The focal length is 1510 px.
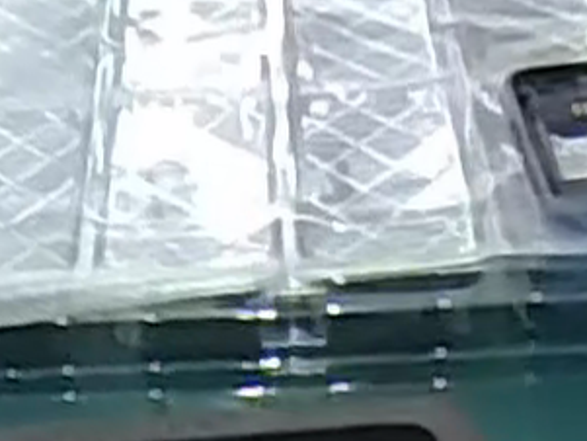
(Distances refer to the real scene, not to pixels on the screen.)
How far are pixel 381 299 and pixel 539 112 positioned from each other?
0.324 ft

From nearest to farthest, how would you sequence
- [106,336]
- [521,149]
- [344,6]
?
1. [106,336]
2. [521,149]
3. [344,6]

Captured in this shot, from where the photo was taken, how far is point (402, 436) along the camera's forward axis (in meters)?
0.39

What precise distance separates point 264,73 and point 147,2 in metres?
0.07

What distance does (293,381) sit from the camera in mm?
431

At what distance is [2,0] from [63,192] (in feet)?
0.40

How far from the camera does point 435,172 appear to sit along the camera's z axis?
1.539 feet

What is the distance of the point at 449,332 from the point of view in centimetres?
42.8

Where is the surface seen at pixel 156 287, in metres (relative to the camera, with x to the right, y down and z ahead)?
(-0.038, 0.019, 0.418)

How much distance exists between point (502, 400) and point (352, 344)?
4.6 cm

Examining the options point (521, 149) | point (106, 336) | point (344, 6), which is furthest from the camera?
point (344, 6)

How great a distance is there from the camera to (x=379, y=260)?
429 mm

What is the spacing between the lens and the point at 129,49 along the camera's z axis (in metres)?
0.51

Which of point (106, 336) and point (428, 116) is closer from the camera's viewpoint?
point (106, 336)

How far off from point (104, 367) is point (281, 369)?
1.97 inches

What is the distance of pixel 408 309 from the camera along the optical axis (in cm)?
42.6

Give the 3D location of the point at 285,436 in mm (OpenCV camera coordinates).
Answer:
(-2, 55, 392)

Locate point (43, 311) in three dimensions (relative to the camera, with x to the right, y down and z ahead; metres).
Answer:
(-0.069, 0.025, 0.415)

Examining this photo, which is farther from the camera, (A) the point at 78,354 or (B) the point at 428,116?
(B) the point at 428,116

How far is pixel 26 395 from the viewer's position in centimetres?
42.8

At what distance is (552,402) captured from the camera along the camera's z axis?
431 millimetres

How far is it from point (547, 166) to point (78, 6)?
0.18 metres

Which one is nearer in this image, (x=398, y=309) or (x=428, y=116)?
(x=398, y=309)
